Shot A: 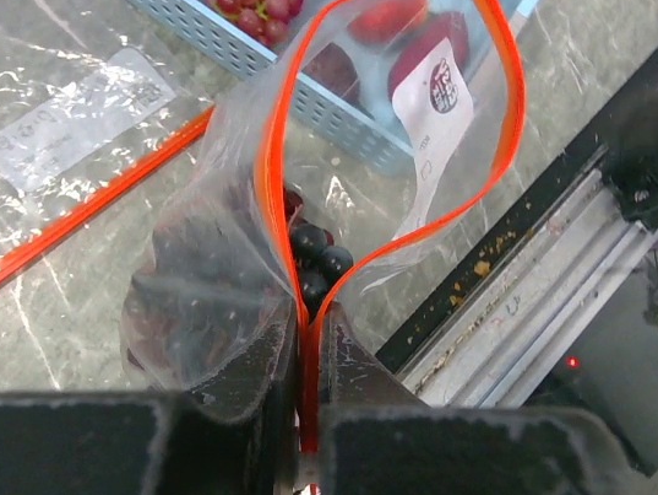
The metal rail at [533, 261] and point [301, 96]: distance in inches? About 9.6 inches.
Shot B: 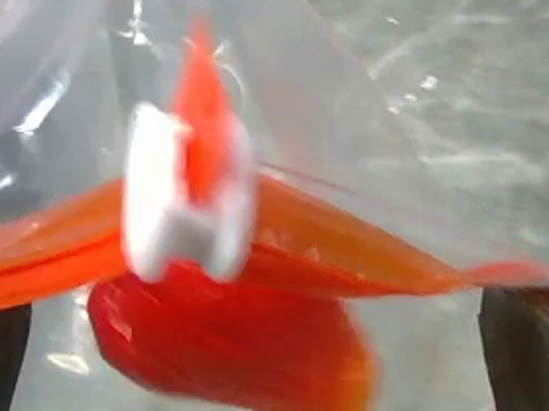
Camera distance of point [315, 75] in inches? About 14.9 inches.
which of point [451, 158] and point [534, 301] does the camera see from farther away Point [451, 158].
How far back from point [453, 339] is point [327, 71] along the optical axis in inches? About 2.3 inches.
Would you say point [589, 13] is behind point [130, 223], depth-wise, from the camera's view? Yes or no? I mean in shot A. Yes.
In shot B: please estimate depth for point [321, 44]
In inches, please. About 15.1 inches.
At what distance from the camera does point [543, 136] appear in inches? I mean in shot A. About 17.2 inches.
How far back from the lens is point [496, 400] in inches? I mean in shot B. About 5.5 inches.
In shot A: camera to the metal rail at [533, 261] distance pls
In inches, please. About 16.4 inches.
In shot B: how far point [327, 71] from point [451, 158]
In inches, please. About 3.0 inches.
